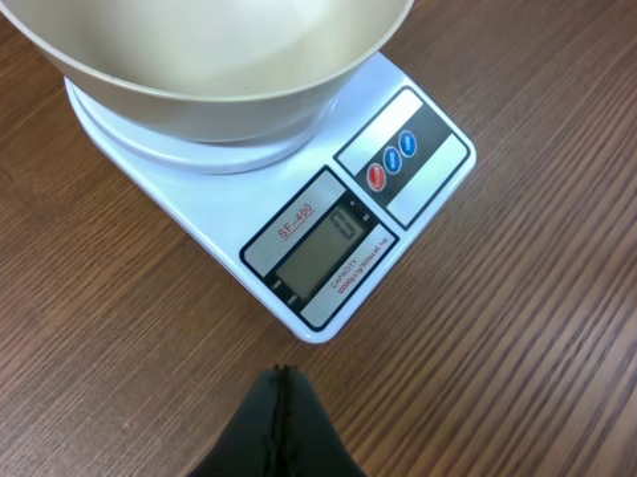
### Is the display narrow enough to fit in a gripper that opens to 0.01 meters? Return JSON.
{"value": false}

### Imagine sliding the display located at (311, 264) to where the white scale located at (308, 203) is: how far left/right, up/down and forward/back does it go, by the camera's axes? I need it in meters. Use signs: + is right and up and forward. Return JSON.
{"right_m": -0.001, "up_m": 0.031, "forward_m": 0.005}

